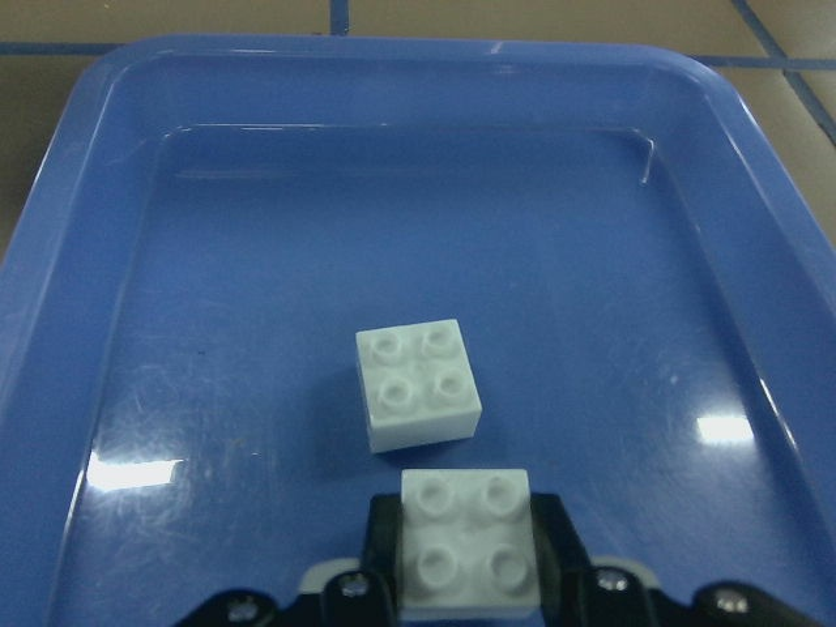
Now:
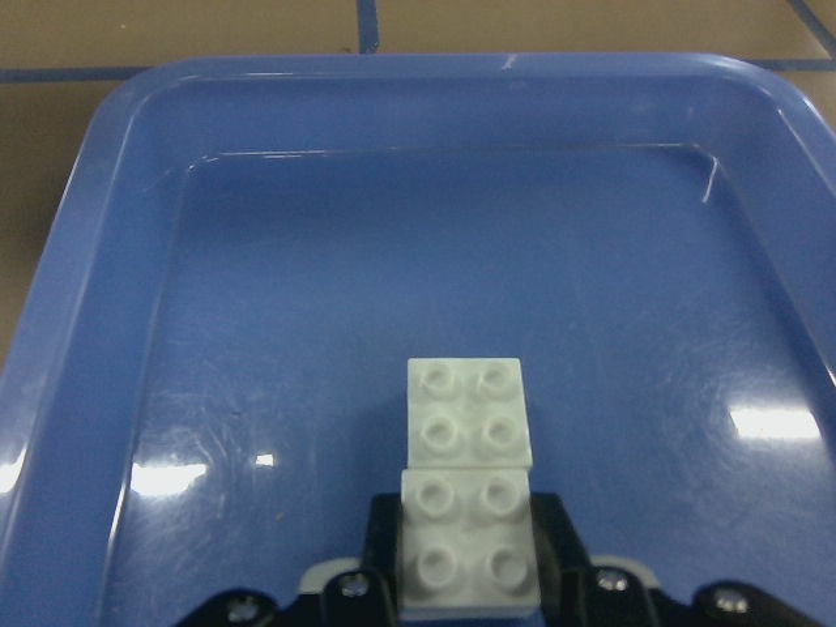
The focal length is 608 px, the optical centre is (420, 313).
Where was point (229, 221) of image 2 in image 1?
[201, 185]
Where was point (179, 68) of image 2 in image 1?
[158, 42]
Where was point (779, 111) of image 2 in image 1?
[707, 98]
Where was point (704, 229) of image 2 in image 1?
[639, 204]
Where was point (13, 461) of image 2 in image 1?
out of view
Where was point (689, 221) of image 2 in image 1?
[625, 197]
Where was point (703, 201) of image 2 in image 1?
[642, 183]
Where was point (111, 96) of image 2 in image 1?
[93, 65]
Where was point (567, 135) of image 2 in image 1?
[519, 117]
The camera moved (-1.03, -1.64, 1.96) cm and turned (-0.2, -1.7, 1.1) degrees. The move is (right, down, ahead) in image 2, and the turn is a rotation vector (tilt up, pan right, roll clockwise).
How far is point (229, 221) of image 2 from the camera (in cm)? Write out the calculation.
Same point in image 1: (201, 185)
Lens distortion: small
With the camera's turn undone = (201, 185) rotated by (0.2, 1.7, -1.1) degrees = (219, 188)
Shift in y = 188 - 221 = -33 px
Pixels from centre = 188 - 313 = -125 px
Depth = (focal length * move down - pixels from centre * move ahead) / shift = (608 * (-1.64) - (-125) * 1.96) / (-33) = (-997.12 - (-245)) / (-33) = -752.12 / (-33) = 22.8 cm
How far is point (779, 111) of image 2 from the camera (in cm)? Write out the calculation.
Same point in image 1: (707, 98)
Lens distortion: small
With the camera's turn undone = (707, 98) rotated by (0.2, 1.7, -1.1) degrees = (725, 87)
Shift in x = 725 - 779 = -54 px
Pixels from centre = 725 - 420 = 305 px
Depth = (focal length * move right - pixels from centre * move ahead) / shift = (608 * (-1.03) - 305 * 1.96) / (-54) = (-626.24 - 597.8) / (-54) = -1224.04 / (-54) = 22.7 cm
